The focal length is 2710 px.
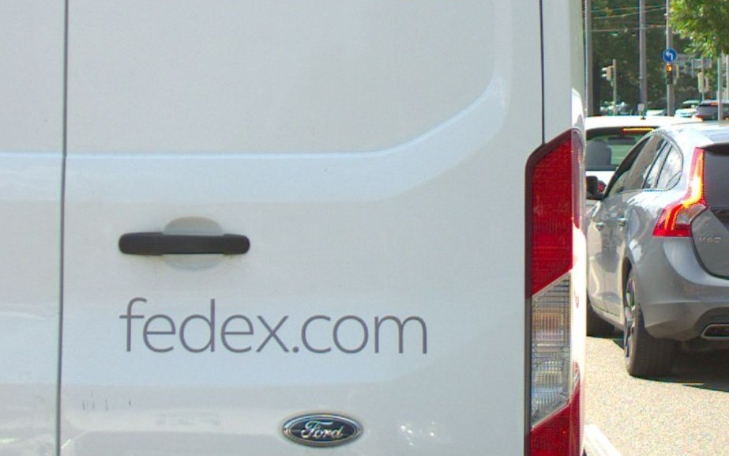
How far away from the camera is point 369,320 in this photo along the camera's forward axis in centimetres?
492

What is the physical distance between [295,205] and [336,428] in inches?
16.0

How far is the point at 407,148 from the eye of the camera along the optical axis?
196 inches

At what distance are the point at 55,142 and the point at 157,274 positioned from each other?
30cm

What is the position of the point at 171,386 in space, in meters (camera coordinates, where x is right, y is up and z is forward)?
(-0.35, -0.28, 4.86)

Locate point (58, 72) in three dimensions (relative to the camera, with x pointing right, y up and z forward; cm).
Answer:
(-56, 28, 490)

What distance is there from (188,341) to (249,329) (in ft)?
0.37

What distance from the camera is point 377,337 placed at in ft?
16.1

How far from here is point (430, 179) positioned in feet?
16.3

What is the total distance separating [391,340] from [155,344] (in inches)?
16.9

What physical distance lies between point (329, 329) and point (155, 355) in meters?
0.32

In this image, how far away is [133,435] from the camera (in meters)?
4.86

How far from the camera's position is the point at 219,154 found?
4.91 meters

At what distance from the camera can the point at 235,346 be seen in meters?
4.89

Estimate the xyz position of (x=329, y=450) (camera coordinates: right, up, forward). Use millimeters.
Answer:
(-64, -403, 4947)

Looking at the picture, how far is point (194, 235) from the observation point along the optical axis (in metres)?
4.87

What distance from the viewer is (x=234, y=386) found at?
4.88 meters

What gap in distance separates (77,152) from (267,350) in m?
0.50
